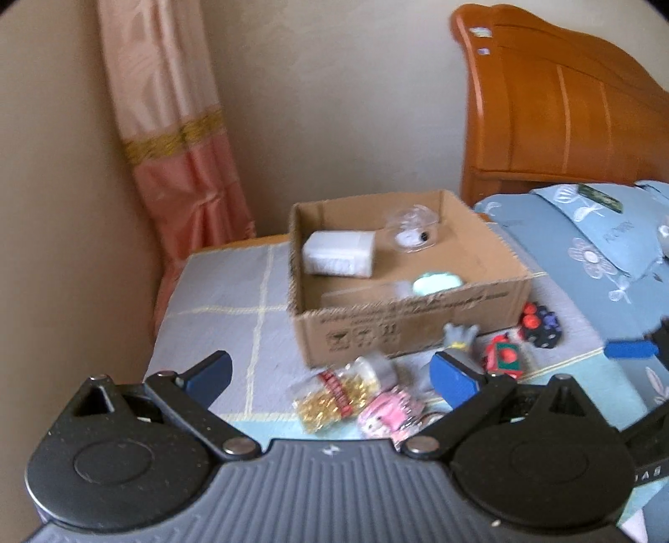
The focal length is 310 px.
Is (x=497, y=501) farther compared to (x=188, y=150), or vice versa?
(x=188, y=150)

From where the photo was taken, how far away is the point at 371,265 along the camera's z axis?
378 millimetres

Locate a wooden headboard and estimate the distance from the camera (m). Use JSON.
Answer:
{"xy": [556, 108], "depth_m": 0.687}

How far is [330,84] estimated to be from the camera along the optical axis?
789 mm

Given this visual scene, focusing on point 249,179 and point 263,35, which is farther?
point 249,179

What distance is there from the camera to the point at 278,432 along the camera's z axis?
0.853ft

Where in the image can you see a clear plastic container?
(412, 229)

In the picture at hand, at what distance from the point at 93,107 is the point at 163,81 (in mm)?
159

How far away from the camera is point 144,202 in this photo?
2.020 ft

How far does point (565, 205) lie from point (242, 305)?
880 mm

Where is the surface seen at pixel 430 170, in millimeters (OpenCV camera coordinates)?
(339, -379, 986)

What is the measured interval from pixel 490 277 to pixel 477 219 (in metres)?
0.081

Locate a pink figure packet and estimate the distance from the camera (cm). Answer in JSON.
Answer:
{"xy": [391, 411], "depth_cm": 24.2}

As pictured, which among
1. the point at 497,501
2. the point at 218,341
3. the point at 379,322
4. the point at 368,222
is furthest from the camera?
the point at 368,222

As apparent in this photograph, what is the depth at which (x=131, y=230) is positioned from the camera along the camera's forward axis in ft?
1.937

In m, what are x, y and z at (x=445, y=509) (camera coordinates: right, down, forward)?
(0.019, 0.038, 0.039)

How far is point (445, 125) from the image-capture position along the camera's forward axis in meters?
0.887

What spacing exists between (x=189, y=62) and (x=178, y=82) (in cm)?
8.8

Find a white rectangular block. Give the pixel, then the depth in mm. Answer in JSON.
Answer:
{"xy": [338, 254], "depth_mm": 376}

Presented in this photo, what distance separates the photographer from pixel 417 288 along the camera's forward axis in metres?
0.354

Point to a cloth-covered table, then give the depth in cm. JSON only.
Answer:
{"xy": [225, 292], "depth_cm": 41.7}

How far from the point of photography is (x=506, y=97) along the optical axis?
0.678 m

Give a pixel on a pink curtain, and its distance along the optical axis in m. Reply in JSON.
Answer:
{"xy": [180, 138], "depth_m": 0.530}
